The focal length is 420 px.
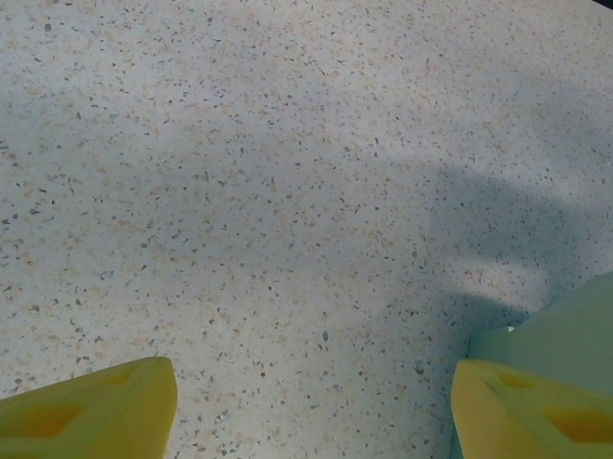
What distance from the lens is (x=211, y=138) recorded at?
0.251 m

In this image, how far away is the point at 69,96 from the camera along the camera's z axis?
8.95 inches

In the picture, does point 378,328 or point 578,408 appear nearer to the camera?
point 578,408

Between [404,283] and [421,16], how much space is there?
24.0 centimetres

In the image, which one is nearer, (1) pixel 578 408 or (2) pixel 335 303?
(1) pixel 578 408

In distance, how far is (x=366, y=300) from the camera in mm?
256

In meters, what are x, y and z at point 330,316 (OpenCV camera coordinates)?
(0.014, 0.050, 0.244)

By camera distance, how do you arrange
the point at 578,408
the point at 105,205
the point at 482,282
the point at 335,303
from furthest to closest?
the point at 482,282 > the point at 335,303 > the point at 105,205 > the point at 578,408

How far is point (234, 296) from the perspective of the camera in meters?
0.227

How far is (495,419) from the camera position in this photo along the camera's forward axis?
74mm

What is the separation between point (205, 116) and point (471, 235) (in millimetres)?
201

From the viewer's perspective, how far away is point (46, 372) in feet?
0.610

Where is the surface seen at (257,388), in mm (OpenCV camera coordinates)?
(-25, 82, 217)

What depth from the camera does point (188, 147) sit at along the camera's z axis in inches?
9.61

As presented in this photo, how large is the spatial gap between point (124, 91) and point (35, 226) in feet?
0.297

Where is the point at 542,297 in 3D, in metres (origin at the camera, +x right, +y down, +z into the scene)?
(0.175, 0.050, 0.311)

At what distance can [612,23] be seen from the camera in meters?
0.491

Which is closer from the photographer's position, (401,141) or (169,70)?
(169,70)

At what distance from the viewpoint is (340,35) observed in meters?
0.317

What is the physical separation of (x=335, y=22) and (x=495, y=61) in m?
0.163

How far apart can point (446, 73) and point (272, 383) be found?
28.2cm

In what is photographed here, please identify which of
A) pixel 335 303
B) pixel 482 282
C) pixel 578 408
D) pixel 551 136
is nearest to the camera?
pixel 578 408

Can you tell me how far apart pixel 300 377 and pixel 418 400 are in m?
0.076
